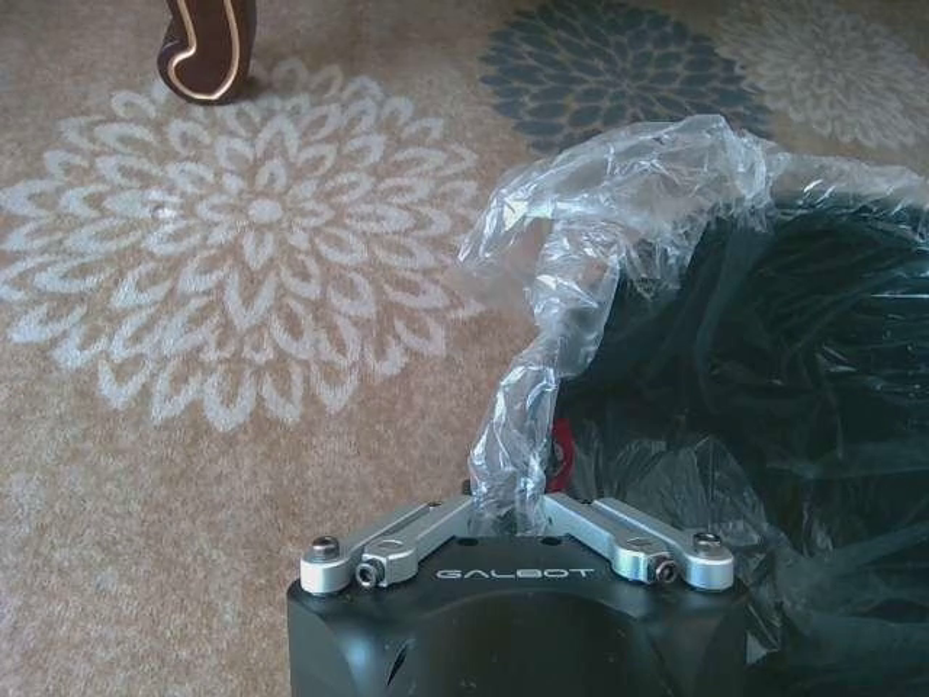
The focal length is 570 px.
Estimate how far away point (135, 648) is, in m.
0.37
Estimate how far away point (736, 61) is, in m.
0.78
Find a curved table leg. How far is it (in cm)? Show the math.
Location: (205, 54)
Edge pixels: (165, 41), (249, 55)
Size in the image = √((249 − 165)² + (55 − 41)²) = 85 px
True size ≈ 7.9 cm
Depth = focal length × true size / size in the image = 570 × 7.9 / 85 = 53.0 cm
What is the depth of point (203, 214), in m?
0.53
